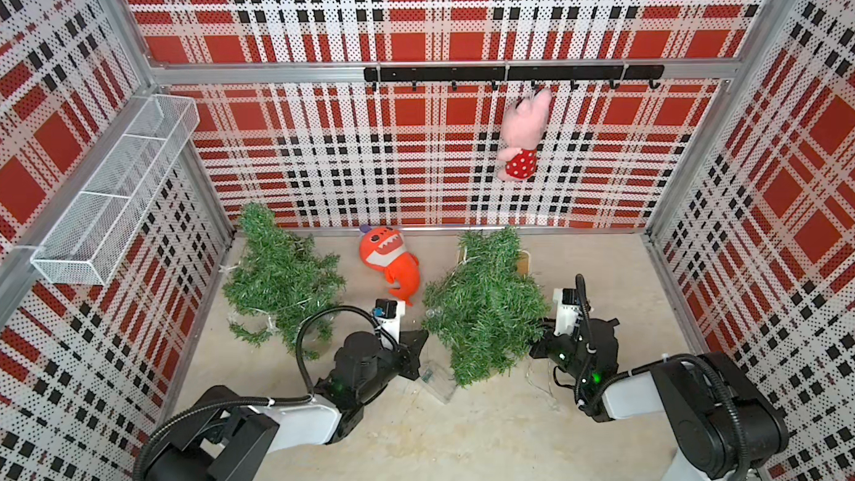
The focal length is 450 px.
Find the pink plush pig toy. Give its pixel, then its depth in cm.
(522, 134), 95.3 cm
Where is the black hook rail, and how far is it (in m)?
(612, 73), 0.900 m
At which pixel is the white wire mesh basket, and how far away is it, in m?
(159, 129), 0.900 m
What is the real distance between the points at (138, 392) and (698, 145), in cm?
131.6
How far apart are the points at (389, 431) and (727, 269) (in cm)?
81.1
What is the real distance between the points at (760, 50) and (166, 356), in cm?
136.0
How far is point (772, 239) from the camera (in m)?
0.86
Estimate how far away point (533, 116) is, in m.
0.93
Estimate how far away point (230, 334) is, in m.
0.85
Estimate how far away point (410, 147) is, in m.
1.09
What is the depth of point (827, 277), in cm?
74.5
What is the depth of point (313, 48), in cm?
89.6
